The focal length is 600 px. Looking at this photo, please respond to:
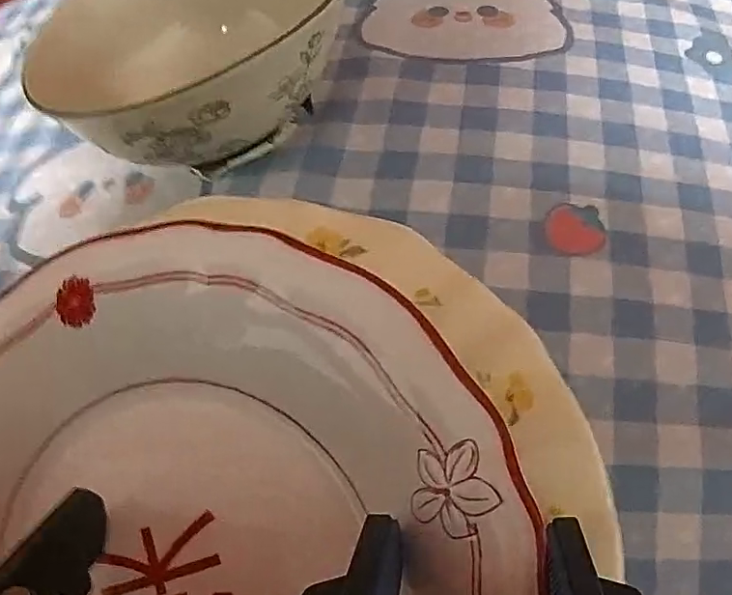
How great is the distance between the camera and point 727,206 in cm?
20.4

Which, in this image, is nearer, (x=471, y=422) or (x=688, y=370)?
(x=471, y=422)

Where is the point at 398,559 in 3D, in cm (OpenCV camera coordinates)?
(0.5, 5.0, 10.6)

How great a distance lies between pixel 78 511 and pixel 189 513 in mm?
29

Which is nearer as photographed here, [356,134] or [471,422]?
[471,422]

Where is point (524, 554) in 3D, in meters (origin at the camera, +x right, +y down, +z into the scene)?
(0.028, 0.047, 0.099)

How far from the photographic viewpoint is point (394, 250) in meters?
0.158

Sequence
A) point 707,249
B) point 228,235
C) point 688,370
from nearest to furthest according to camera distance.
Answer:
point 228,235
point 688,370
point 707,249

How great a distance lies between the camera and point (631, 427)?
169 millimetres

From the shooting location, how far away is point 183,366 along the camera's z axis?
0.145 meters

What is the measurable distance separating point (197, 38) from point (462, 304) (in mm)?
175

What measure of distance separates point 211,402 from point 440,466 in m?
0.062

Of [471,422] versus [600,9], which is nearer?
[471,422]

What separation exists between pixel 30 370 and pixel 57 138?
0.182 m

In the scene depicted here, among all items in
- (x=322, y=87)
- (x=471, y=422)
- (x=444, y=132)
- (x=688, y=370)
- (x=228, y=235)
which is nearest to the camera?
(x=471, y=422)

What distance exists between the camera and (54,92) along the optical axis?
7.63 inches

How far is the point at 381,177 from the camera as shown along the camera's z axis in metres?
0.227

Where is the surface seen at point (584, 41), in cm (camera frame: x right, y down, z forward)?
(10.0, -12.8, 25.7)

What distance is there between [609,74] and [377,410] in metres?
0.204

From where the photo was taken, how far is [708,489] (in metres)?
0.155

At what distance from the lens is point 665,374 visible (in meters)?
0.175

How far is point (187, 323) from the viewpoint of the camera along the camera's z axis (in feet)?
0.468

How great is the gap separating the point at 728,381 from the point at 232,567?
0.164 metres
